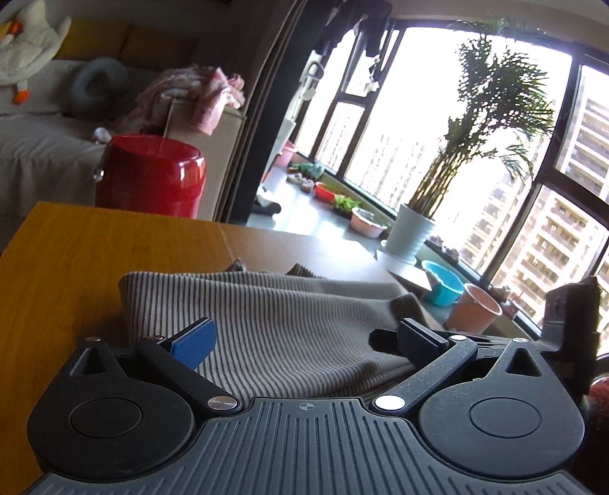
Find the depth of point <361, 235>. 2362 millimeters.
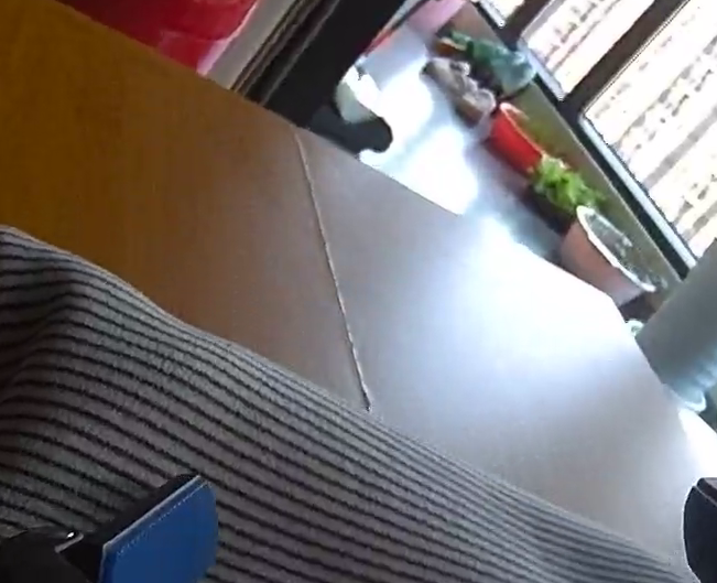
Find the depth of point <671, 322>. 2030 millimeters.
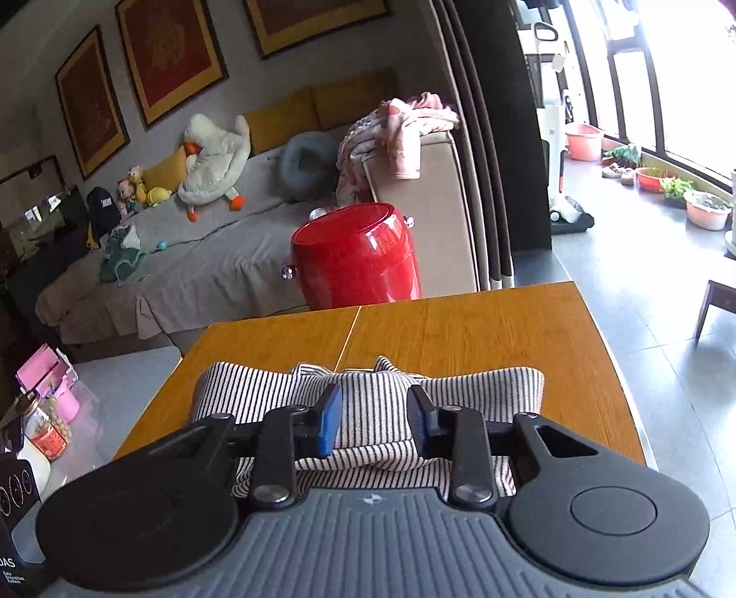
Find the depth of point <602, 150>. 2594 millimeters.
